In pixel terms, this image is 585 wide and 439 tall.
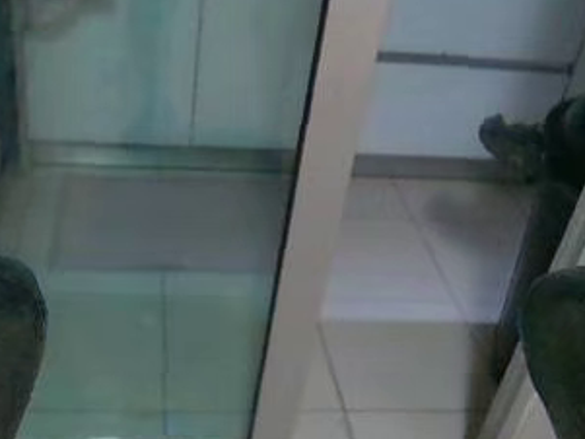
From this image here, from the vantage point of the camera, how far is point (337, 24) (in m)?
0.737

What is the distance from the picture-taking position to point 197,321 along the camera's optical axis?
95.3 cm

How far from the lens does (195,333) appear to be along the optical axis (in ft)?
3.155

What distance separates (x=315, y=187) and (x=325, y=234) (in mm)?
60

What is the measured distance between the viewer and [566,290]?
0.103 metres

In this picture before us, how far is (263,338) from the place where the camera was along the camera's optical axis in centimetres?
97.0

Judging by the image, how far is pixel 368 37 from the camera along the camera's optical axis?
29.45 inches

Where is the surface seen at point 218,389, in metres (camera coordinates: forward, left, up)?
(1.016, 0.097, -0.219)

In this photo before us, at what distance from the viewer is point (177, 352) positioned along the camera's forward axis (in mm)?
977

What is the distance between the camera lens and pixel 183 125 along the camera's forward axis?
0.820 m

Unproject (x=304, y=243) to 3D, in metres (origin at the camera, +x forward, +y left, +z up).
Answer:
(0.879, -0.011, -0.027)

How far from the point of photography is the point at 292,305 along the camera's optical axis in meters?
0.925

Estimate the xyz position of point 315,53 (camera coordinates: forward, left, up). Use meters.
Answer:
(0.761, -0.021, 0.159)
